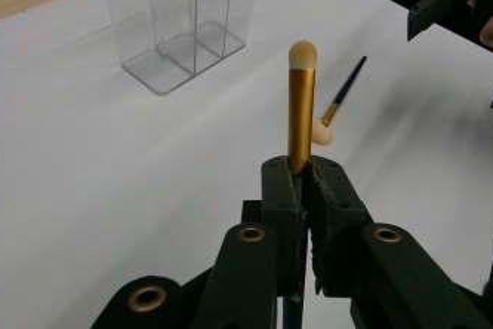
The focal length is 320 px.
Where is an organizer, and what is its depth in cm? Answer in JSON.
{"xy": [179, 24], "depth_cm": 26.1}
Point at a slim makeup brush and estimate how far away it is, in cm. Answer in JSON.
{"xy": [322, 132], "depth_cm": 30.5}
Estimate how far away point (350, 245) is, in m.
0.07
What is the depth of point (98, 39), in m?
0.32
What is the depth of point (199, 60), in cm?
31.4
